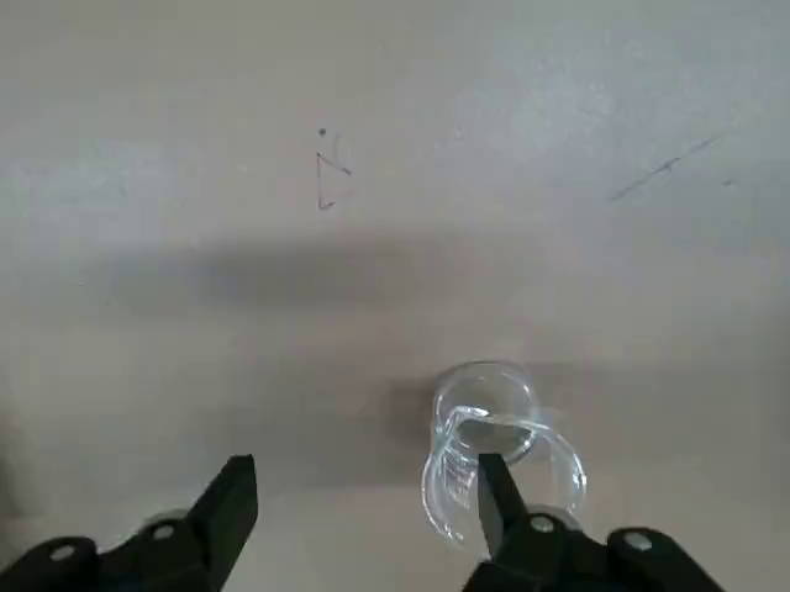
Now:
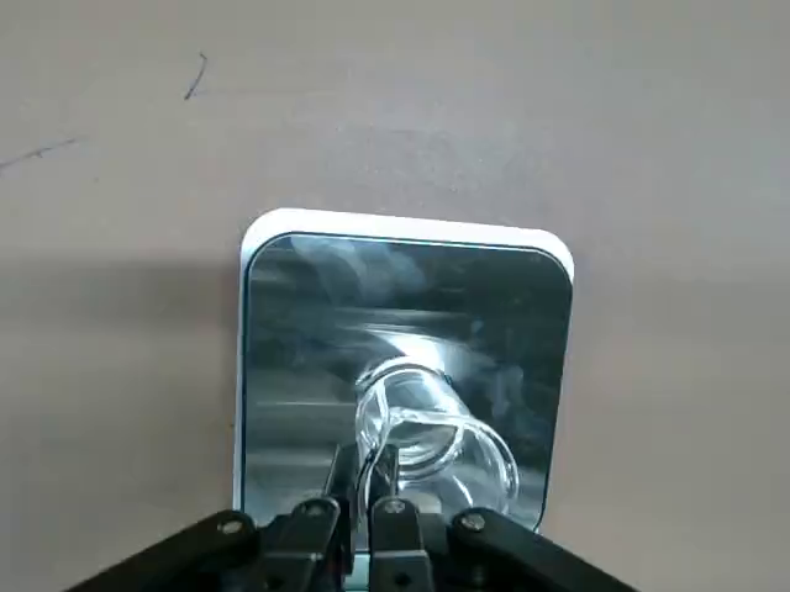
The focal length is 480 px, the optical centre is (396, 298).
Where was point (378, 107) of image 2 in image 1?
out of view
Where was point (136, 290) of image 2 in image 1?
[774, 304]
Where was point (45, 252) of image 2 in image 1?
[674, 276]
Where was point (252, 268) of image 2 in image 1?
out of view
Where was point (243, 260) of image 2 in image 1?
out of view
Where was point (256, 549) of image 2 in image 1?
on the gripper
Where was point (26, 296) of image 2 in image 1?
[652, 327]
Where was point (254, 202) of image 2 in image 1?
out of view
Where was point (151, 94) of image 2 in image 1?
out of view
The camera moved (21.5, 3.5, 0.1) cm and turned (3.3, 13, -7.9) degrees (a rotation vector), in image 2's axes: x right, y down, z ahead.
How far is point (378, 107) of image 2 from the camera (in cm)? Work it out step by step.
In image 1: out of view, so can't triangulate
Estimated depth: about 21.0 cm
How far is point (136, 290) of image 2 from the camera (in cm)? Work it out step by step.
In image 1: (774, 304)
Lens distortion: small
With the camera's turn undone = (774, 304) rotated by (-3.3, -13, 7.9) degrees = (618, 368)
Shift in x = 618 - 136 = 482 px
Pixels from centre = 618 - 396 = 222 px
Depth = (focal length * move right - pixels from centre * move ahead) / shift = (480 * 21.5 - 222 * 0.1) / 482 = (10320 - 22.2) / 482 = 10297.8 / 482 = 21.4 cm
